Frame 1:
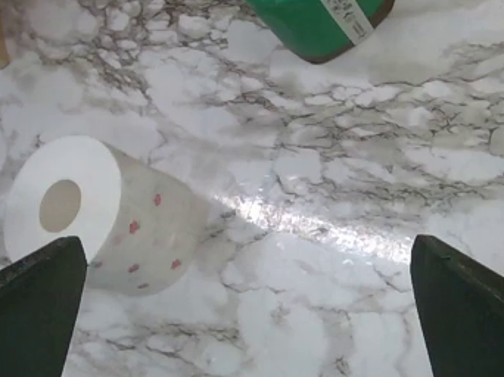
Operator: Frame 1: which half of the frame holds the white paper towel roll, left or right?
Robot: left
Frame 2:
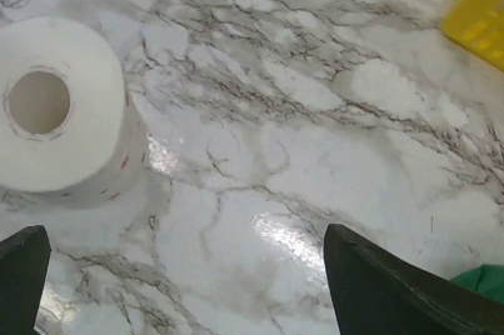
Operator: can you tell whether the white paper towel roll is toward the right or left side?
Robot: left
